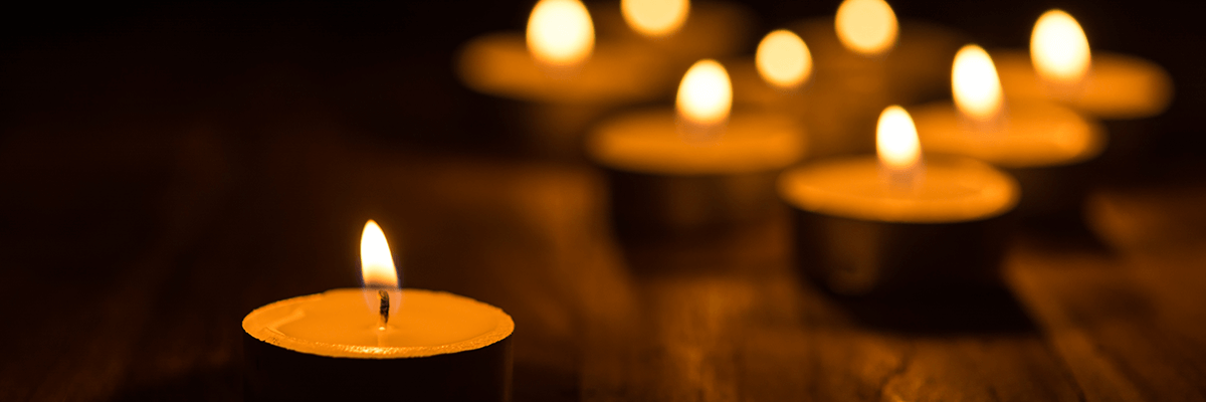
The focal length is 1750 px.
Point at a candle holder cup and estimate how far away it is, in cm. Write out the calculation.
Location: (898, 255)
Edges: (797, 252), (1000, 257)
Apparent span = sqrt((1000 - 797)^2 + (257 - 252)^2) = 203 px
Physical span: about 3.5 cm
Depth = focal length * physical span / apparent span = 1750 * 3.5 / 203 = 30.2 cm
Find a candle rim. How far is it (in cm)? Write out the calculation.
Location: (366, 350)
Edges: (245, 331), (513, 331)
Apparent span = 513 - 245 = 268 px
Physical span: about 3.7 cm
Depth = focal length * physical span / apparent span = 1750 * 3.7 / 268 = 24.2 cm
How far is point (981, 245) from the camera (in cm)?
30.1
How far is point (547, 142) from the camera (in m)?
0.40
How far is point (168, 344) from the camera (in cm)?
27.5
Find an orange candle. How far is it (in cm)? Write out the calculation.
Location: (897, 217)
Edges: (794, 215), (1003, 220)
Apparent span = sqrt((1003 - 794)^2 + (220 - 215)^2) = 209 px
Physical span: about 3.7 cm
Depth = focal length * physical span / apparent span = 1750 * 3.7 / 209 = 31.0 cm
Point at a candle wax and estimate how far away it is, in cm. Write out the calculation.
Location: (361, 332)
Edges: (242, 325), (513, 325)
Apparent span = 513 - 242 = 271 px
Physical span: about 3.9 cm
Depth = focal length * physical span / apparent span = 1750 * 3.9 / 271 = 25.2 cm
